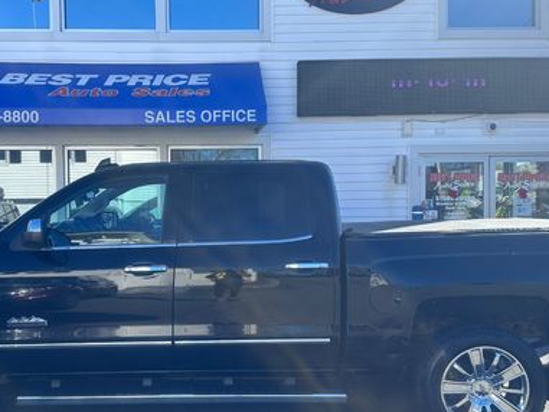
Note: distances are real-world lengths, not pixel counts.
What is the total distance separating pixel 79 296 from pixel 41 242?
446 millimetres

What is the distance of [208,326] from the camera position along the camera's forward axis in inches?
199

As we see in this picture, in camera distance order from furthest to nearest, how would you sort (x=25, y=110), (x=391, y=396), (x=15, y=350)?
(x=25, y=110)
(x=391, y=396)
(x=15, y=350)

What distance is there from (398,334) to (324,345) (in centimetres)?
50

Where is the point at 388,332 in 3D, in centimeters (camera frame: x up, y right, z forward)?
(-86, 77, 512)

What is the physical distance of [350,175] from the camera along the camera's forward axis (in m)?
10.9

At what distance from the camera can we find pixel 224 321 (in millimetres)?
5060

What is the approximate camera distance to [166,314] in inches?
198

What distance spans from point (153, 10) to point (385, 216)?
176 inches

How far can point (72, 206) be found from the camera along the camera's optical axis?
516 cm

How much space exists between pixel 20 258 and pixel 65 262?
31 cm

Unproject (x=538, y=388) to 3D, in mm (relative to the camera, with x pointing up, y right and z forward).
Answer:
(-1213, 1746, 5082)

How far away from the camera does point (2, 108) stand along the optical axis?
914cm

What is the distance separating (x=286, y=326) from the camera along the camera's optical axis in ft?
16.7

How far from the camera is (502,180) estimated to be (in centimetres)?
1115

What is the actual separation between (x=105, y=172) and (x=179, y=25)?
5.99m

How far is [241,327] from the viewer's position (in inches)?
200

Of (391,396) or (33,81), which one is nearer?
(391,396)

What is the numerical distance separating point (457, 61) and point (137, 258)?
726cm

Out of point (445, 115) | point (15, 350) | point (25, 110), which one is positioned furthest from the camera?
point (445, 115)

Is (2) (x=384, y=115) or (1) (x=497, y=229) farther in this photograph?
(2) (x=384, y=115)

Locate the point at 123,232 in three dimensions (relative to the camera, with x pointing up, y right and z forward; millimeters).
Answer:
(-186, -1056, 5152)
